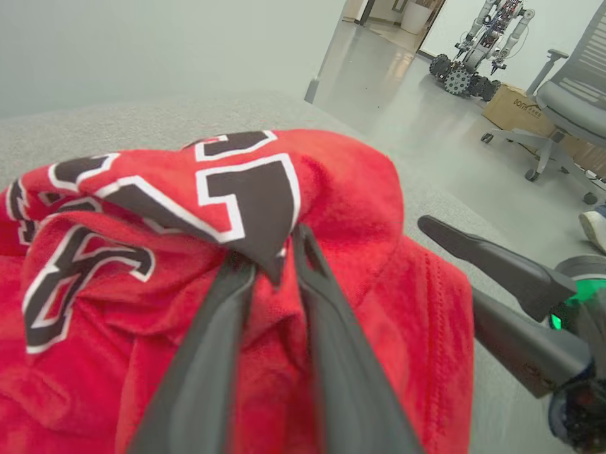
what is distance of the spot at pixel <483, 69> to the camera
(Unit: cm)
298.3 cm
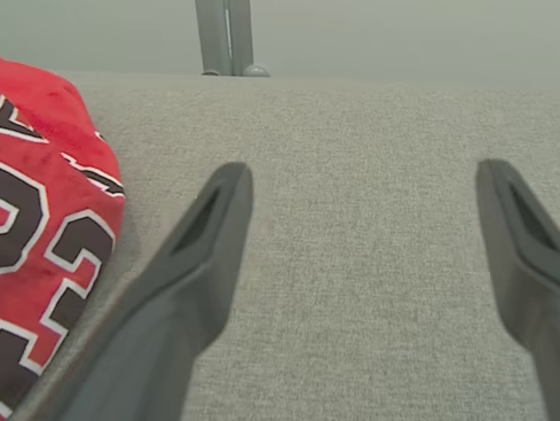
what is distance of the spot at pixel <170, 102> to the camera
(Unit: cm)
43.1 cm
